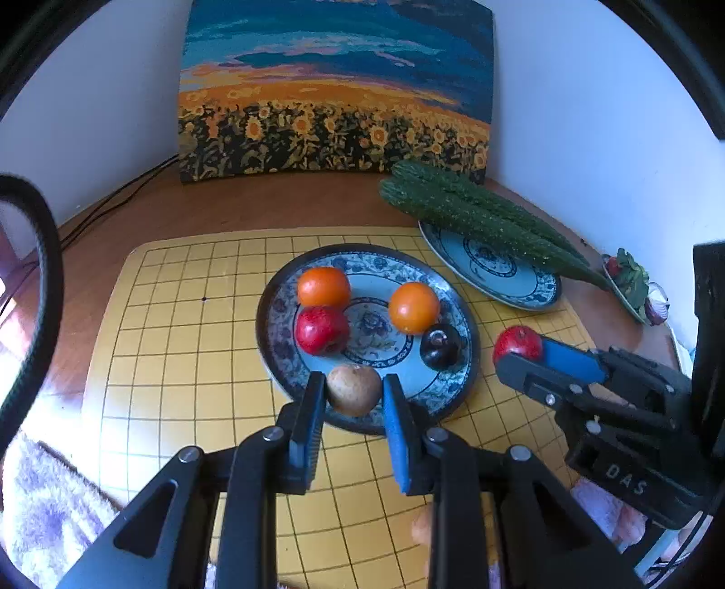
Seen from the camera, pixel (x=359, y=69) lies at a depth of 27.7 centimeters.
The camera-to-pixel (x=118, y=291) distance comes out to 17.4 centimeters.
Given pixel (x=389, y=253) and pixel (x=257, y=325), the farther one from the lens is pixel (x=389, y=253).
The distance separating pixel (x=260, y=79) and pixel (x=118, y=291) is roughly 30.3 centimeters.
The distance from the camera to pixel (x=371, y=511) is 11.6 centimeters.
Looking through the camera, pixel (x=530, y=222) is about 25.3 centimeters away.
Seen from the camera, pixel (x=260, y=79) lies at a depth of 25.2 centimeters.
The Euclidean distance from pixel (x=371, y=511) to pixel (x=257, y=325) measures 12.5 centimeters.
